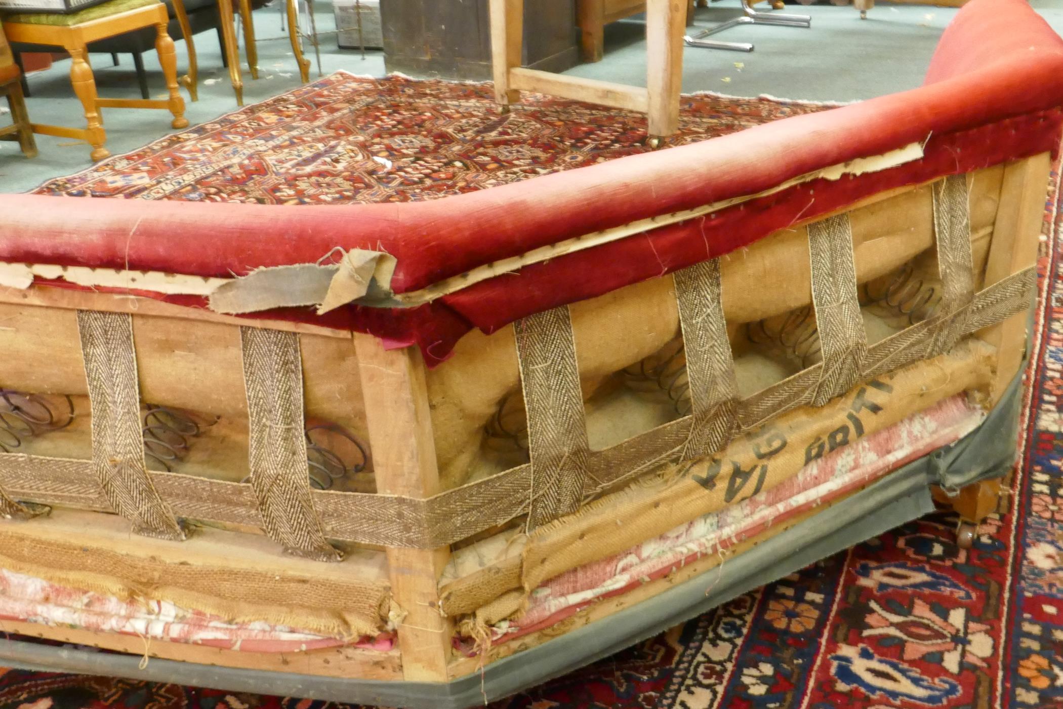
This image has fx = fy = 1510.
What does the turned wooden leg at pixel (87, 100) measure lengthwise, in metres?
roughly 0.32 m
What's the distance to the wooden corner post at pixel (405, 477) from the camera position, in metres?
roughly 1.81 m
the depth at the turned wooden leg at pixel (87, 100), in metres?
roughly 4.10 m
